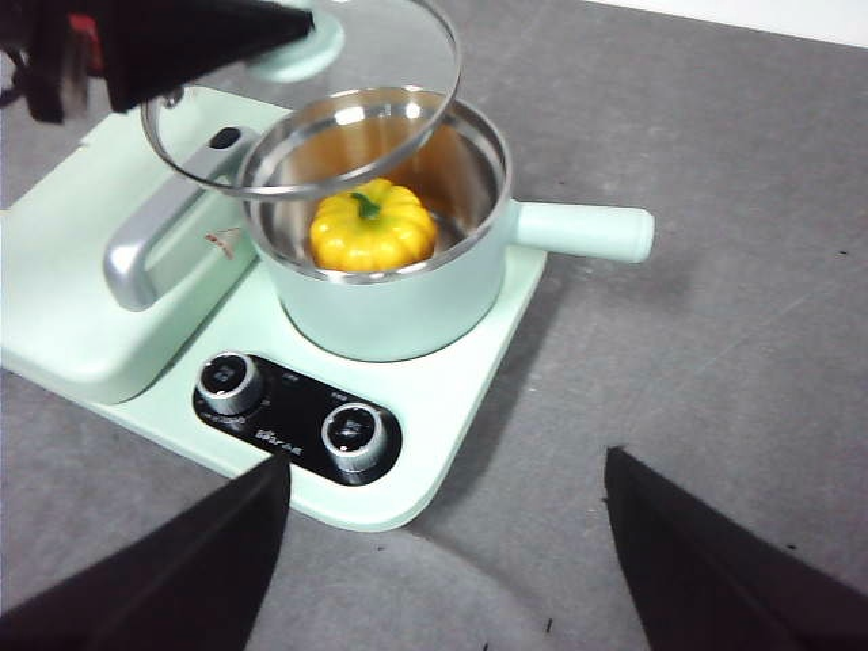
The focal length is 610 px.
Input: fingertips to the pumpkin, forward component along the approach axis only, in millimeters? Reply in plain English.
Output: Approximately 265 mm.
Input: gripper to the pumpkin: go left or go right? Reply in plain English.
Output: My answer: left.
